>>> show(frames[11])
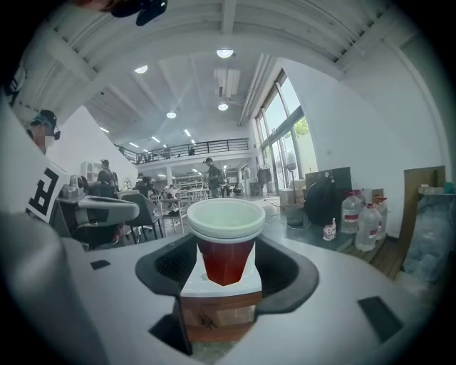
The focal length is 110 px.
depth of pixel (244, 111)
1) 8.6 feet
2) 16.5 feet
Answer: 2
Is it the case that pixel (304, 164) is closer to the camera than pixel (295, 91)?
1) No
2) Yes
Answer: 1
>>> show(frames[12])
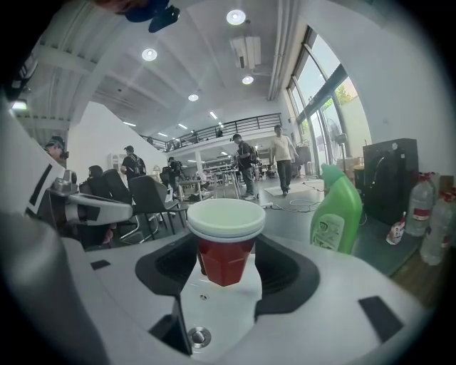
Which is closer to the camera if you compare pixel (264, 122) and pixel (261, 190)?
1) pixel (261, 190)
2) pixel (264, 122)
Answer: 1
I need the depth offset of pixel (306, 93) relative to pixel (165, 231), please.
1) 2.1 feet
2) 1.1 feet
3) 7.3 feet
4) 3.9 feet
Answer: 4
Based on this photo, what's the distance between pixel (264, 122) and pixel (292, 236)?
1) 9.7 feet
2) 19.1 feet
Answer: 2
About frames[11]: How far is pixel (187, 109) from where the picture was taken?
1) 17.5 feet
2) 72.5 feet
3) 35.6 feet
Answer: 1
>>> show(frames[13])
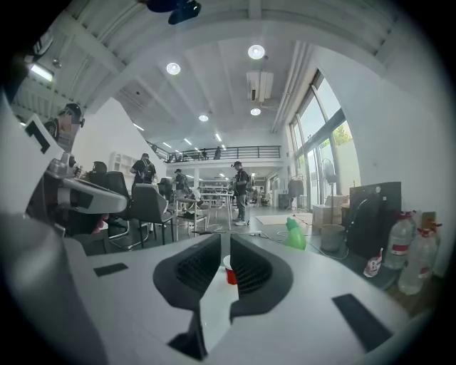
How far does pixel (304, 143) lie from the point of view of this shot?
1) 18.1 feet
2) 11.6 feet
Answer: 2
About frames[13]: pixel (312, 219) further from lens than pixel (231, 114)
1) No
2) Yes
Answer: 1
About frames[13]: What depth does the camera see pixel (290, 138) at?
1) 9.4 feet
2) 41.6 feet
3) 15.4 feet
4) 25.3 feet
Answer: 3
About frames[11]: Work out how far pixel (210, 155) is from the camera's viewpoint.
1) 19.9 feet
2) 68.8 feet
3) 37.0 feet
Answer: 1
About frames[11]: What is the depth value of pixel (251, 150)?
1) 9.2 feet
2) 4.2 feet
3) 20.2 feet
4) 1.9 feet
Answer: 3
